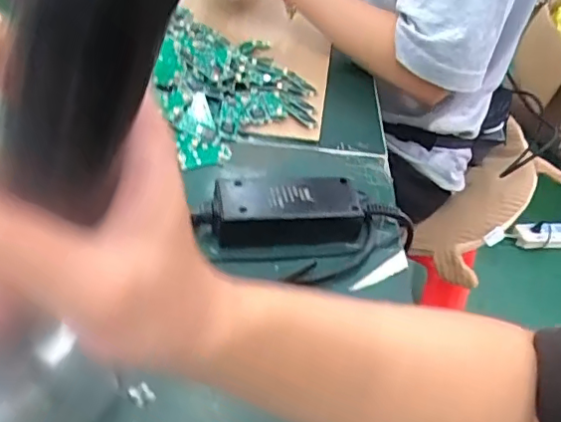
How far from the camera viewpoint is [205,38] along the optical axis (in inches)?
26.70

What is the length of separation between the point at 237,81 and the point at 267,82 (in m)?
0.040

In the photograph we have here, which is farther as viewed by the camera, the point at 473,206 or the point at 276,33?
the point at 473,206

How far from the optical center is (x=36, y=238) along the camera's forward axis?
16.5 centimetres

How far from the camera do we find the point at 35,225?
6.49 inches

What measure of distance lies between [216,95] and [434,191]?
416 millimetres

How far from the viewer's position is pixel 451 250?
2.856ft

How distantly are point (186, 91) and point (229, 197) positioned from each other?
0.576ft

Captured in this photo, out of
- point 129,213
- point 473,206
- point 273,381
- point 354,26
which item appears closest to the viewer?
point 129,213

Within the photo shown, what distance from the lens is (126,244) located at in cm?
17.8

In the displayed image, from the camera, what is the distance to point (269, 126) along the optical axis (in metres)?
0.586

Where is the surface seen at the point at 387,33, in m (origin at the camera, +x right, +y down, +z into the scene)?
(0.119, -0.198, 0.637)

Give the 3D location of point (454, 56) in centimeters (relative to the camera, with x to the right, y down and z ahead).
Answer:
(18.7, -16.7, 61.7)

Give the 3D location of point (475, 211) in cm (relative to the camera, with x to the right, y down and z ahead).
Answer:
(30.6, 0.1, 89.6)

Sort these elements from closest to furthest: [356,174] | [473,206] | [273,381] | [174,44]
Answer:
[273,381], [356,174], [174,44], [473,206]

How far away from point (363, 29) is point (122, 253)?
0.559m

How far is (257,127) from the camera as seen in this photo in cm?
58.3

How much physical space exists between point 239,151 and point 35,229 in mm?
392

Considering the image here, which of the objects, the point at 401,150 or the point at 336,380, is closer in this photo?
the point at 336,380

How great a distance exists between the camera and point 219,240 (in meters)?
0.453

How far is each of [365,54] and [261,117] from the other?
185mm

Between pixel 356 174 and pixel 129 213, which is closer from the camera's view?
pixel 129 213

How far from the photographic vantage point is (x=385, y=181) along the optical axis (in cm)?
53.7
